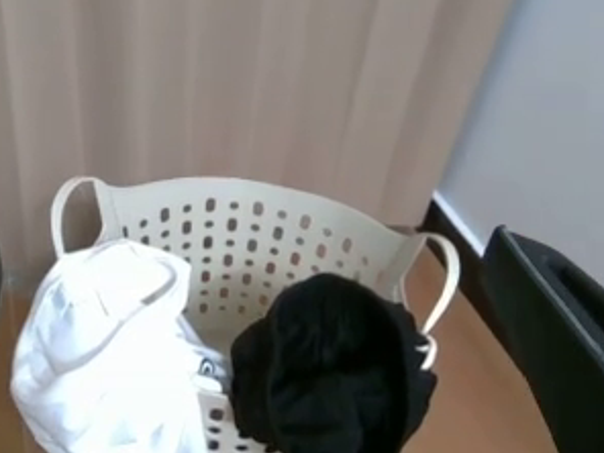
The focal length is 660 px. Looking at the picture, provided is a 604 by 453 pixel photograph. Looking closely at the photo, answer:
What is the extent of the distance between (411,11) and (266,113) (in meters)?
0.267

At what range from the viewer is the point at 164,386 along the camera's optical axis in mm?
629

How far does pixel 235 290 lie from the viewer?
1047mm

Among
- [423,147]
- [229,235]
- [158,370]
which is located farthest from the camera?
[423,147]

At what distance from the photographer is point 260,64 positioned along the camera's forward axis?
1.042 meters

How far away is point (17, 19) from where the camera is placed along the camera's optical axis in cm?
83.5

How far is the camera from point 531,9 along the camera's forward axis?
111.9 cm

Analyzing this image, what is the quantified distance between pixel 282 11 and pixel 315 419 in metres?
0.616

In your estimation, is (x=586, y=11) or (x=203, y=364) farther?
(x=586, y=11)

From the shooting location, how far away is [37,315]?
0.661 meters

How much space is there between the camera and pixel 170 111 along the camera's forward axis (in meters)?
1.025

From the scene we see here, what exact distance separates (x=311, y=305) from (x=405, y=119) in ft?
1.972

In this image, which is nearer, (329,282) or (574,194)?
(329,282)

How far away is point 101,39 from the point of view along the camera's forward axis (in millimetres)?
915

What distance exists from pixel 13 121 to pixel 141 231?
0.251m

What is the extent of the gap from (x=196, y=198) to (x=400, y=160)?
1.623 ft

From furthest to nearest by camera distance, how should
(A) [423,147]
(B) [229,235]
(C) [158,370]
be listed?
1. (A) [423,147]
2. (B) [229,235]
3. (C) [158,370]

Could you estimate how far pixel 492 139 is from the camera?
122.9 centimetres

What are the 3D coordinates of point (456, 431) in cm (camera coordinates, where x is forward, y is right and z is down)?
(108.8, 24.4, 33.1)

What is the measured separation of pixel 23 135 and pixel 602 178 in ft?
2.763

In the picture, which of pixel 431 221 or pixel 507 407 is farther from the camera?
pixel 431 221

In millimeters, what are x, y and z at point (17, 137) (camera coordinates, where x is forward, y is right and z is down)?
(933, -417, -132)

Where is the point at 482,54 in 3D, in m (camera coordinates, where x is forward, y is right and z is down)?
(1.168, 0.288, -0.278)
